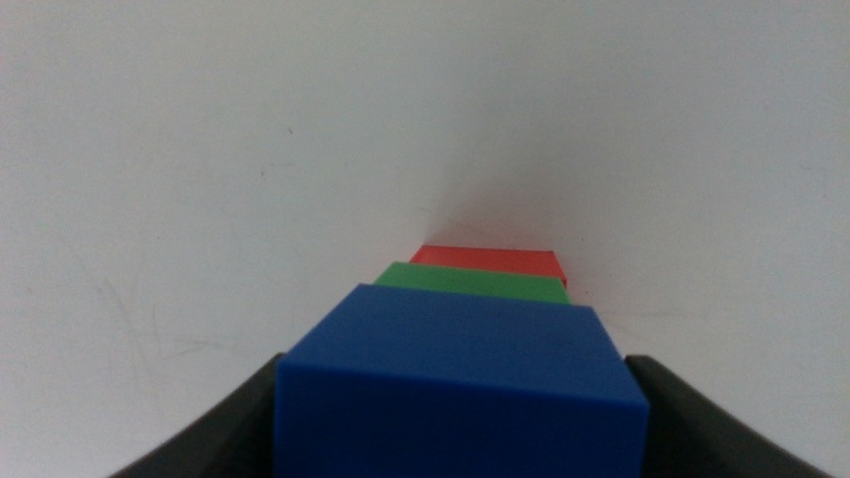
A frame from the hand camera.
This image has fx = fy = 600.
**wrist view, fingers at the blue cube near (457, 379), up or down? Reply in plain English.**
The answer is up.

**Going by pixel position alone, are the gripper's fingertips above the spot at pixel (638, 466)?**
Yes.

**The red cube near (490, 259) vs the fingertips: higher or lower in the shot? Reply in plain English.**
The red cube near (490, 259) is higher in the shot.

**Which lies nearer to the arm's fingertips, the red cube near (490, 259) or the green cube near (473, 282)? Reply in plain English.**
It would be the green cube.

